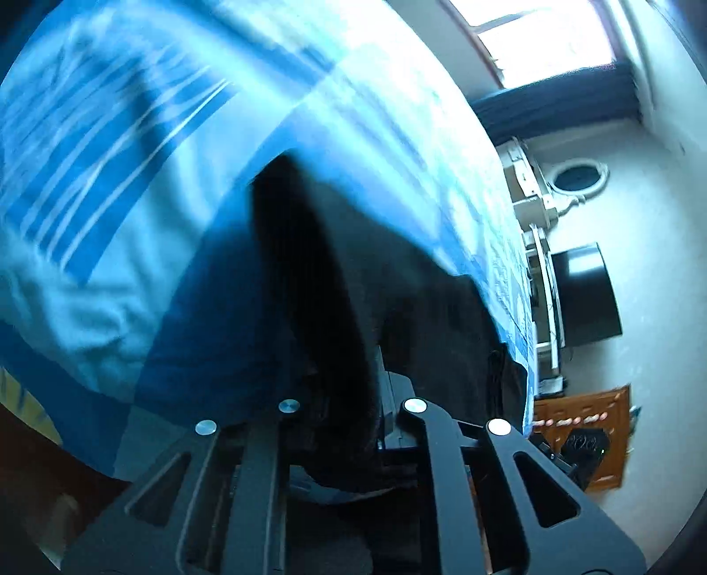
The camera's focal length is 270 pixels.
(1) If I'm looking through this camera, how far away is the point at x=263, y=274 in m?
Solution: 0.146
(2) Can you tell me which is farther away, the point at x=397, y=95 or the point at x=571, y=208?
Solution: point at x=571, y=208
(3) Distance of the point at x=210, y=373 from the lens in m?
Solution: 0.112
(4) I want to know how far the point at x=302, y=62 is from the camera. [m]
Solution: 0.217
